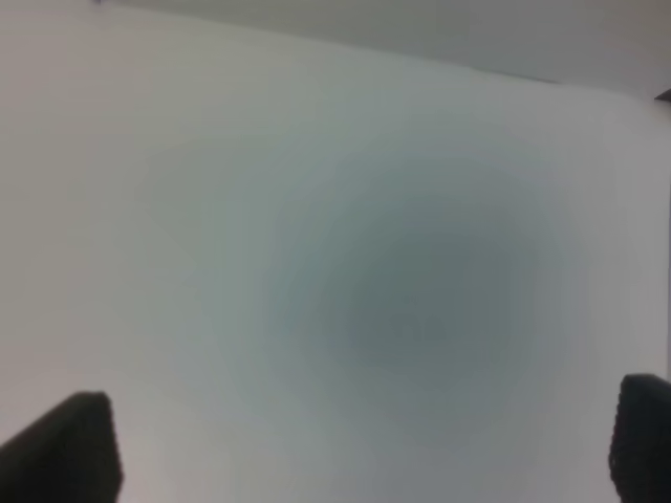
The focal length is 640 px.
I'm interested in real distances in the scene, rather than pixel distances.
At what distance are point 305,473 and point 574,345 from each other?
0.199m

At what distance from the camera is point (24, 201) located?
15.58 inches

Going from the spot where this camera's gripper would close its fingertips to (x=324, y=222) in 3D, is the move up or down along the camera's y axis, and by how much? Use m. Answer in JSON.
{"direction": "up", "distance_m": 0.050}

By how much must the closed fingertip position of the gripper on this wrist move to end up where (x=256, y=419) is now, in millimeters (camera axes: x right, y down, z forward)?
(-52, 73, 274)

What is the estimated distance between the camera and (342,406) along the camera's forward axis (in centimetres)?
40.4

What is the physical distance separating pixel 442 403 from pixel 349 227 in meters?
0.130

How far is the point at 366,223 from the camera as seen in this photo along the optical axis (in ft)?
1.410

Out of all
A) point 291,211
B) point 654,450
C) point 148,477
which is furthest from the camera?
point 291,211

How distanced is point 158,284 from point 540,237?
0.260 m

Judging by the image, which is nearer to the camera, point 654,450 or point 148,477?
point 654,450

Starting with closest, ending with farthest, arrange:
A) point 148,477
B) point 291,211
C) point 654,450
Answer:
1. point 654,450
2. point 148,477
3. point 291,211

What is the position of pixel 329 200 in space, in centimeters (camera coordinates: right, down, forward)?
(-0.5, -3.5, 42.8)

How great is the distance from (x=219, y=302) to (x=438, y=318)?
144 mm

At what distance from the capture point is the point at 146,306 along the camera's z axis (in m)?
0.396

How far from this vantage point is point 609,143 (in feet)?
1.551

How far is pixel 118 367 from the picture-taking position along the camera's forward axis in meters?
0.387

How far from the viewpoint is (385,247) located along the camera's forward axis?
1.406ft

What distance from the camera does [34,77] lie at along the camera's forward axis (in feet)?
1.349

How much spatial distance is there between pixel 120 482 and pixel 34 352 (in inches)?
11.61

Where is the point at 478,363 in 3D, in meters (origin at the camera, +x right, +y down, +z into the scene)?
(0.093, 0.073, 0.424)

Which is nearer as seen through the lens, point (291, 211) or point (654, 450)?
point (654, 450)

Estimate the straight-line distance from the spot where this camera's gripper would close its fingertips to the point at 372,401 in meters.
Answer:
0.295

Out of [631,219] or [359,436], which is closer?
[359,436]

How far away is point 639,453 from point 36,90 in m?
0.410

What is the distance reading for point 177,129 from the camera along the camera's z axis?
1.379ft

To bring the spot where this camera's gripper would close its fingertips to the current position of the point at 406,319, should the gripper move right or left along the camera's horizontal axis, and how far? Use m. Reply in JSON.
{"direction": "right", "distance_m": 0.043}

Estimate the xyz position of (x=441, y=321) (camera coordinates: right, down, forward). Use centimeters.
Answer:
(6.9, 4.6, 42.5)
